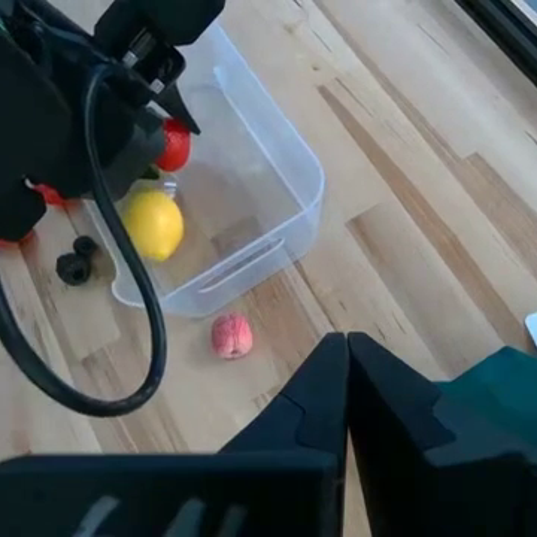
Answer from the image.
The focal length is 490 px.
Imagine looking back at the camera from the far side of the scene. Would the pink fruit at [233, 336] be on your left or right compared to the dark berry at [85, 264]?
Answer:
left
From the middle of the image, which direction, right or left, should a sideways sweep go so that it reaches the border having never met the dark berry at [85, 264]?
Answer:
right
